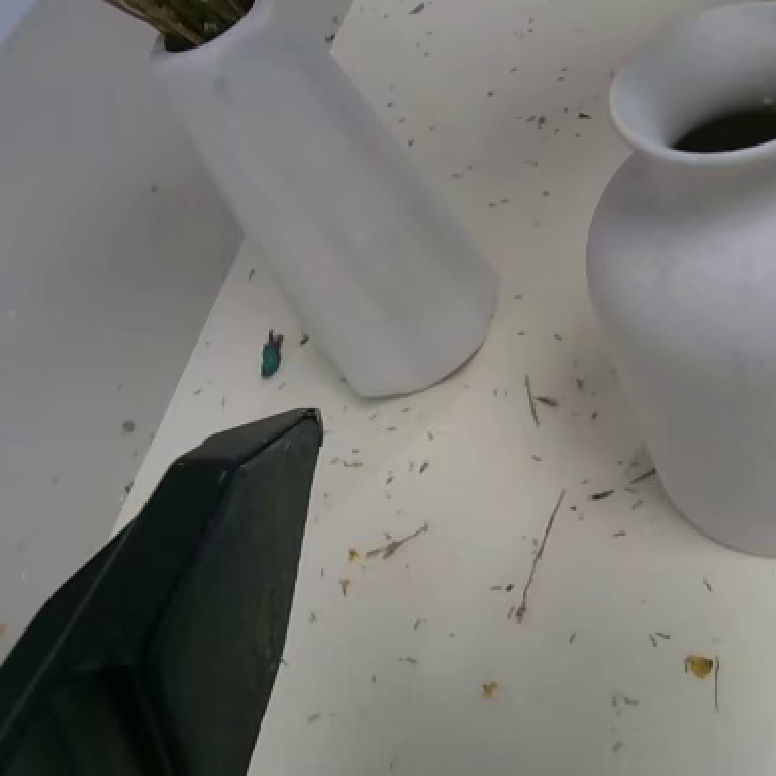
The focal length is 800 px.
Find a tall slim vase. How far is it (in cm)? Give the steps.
Position in the image: (391, 287)
Opposite edges: (206, 44), (452, 368)
Apparent span = √((452 - 206)² + (368 - 44)²) = 407 px
True span ≈ 11.1 cm
Depth = focal length · true span / apparent span = 800 · 11.1 / 407 = 21.8 cm
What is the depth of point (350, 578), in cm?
22.6
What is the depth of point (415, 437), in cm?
24.6
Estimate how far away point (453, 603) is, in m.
0.212
